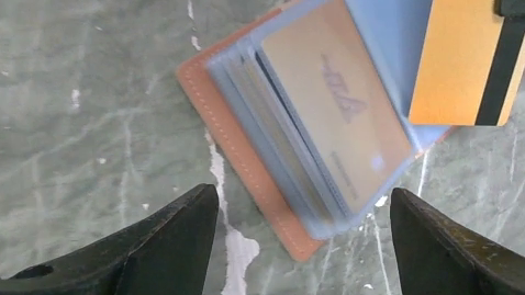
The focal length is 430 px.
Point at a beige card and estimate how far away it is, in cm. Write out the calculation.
Position in the image: (319, 57)
Opposite edges: (299, 19), (385, 179)
Size in the image = sqrt((385 - 299)**2 + (179 - 19)**2) = 182 px
Physical size ~ 8.3 cm
Distance = focal length * physical size / size in the image = 430 * 8.3 / 182 = 19.6 cm
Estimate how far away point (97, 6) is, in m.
0.16
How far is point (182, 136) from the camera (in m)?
0.18
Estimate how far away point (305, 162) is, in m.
0.18
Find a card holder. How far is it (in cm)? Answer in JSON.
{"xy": [311, 201], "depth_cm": 19.0}
